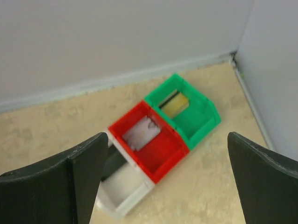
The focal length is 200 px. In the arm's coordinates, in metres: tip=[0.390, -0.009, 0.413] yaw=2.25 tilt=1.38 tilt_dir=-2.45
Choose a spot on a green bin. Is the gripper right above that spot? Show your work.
Green bin: pixel (203, 119)
Going straight down, the gripper lands at: (183, 196)
Error right in the picture ~ 0.067 m
Error up in the picture ~ 0.204 m
Picture right, in the arm's axes = (cos(yaw), sin(yaw)) = (cos(2.25), sin(2.25)) = (-0.628, 0.778)
Picture up, in the arm's axes = (-sin(yaw), cos(yaw)) = (-0.778, -0.628)
Move = error right * picture right + error up * picture up = 0.067 * (-0.628, 0.778) + 0.204 * (-0.778, -0.628) = (-0.201, -0.076) m
Goal = tip + move = (0.390, -0.009) + (-0.201, -0.076) = (0.189, -0.085) m
Distance to move = sqrt((-0.201)**2 + (-0.076)**2) = 0.215 m
Lined up (within 0.02 m)? 0.215 >= 0.02, so no
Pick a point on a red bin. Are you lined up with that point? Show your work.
Red bin: pixel (168, 161)
Going straight down, the gripper lands at: (183, 196)
Error right in the picture ~ -0.031 m
Error up in the picture ~ 0.078 m
Picture right, in the arm's axes = (cos(yaw), sin(yaw)) = (cos(2.25), sin(2.25)) = (-0.628, 0.778)
Picture up, in the arm's axes = (-sin(yaw), cos(yaw)) = (-0.778, -0.628)
Move = error right * picture right + error up * picture up = -0.031 * (-0.628, 0.778) + 0.078 * (-0.778, -0.628) = (-0.041, -0.073) m
Goal = tip + move = (0.390, -0.009) + (-0.041, -0.073) = (0.349, -0.082) m
Distance to move = sqrt((-0.041)**2 + (-0.073)**2) = 0.084 m
Lined up (within 0.02 m)? 0.084 >= 0.02, so no
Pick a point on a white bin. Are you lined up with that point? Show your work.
White bin: pixel (126, 194)
Going straight down, the gripper lands at: (183, 196)
Error right in the picture ~ -0.143 m
Error up in the picture ~ 0.008 m
Picture right, in the arm's axes = (cos(yaw), sin(yaw)) = (cos(2.25), sin(2.25)) = (-0.628, 0.778)
Picture up, in the arm's axes = (-sin(yaw), cos(yaw)) = (-0.778, -0.628)
Move = error right * picture right + error up * picture up = -0.143 * (-0.628, 0.778) + 0.008 * (-0.778, -0.628) = (0.084, -0.116) m
Goal = tip + move = (0.390, -0.009) + (0.084, -0.116) = (0.474, -0.125) m
Distance to move = sqrt(0.084**2 + (-0.116)**2) = 0.143 m
Lined up (within 0.02 m)? 0.143 >= 0.02, so no
